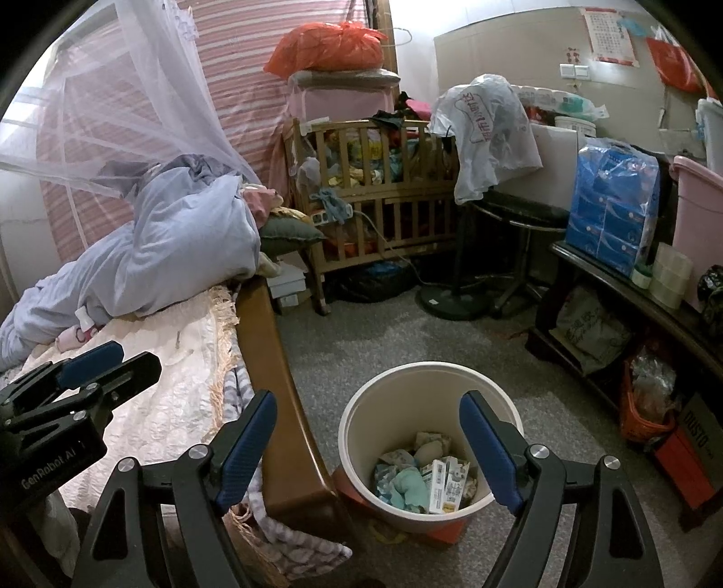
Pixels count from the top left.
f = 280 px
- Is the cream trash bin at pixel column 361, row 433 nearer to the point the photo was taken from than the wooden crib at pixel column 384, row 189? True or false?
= True.
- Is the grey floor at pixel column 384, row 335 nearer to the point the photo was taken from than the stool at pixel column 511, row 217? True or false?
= False.
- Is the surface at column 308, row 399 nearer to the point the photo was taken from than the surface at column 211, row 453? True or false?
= False.
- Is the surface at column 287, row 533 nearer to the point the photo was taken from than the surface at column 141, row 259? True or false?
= True.
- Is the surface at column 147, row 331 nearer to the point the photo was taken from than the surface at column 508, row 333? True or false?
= True.
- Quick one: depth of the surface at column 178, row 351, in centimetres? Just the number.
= 39.6
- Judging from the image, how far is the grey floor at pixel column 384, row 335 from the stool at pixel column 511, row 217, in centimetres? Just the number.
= 67.3
